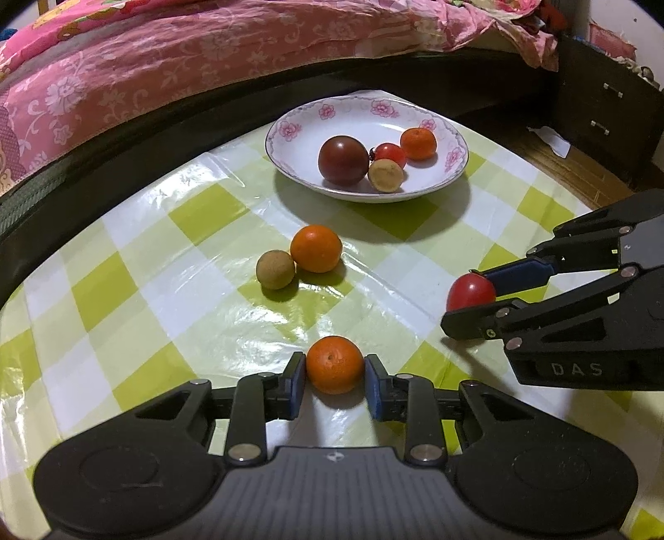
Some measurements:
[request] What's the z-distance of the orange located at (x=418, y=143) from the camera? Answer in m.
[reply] It's roughly 0.254 m from the lens.
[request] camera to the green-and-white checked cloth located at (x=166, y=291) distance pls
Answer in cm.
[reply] It's about 19.9 cm away.
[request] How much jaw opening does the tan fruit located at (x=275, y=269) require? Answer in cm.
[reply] roughly 2.5 cm
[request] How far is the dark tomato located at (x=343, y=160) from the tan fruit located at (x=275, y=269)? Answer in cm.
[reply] Around 10.3 cm, point to point.
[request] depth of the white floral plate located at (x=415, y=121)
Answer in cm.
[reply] Looks like 29.1 cm.
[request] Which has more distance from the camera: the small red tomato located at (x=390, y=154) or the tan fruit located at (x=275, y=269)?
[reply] I think the small red tomato.
